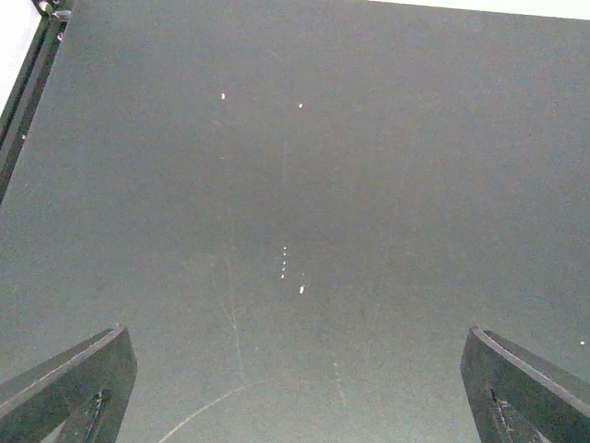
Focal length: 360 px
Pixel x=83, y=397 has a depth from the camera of 0.075 m.
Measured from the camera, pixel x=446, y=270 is 0.338 m away.
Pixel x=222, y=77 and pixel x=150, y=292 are 0.248 m apart.
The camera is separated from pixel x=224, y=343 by 0.297 m.
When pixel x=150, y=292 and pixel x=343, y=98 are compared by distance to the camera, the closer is pixel x=150, y=292.
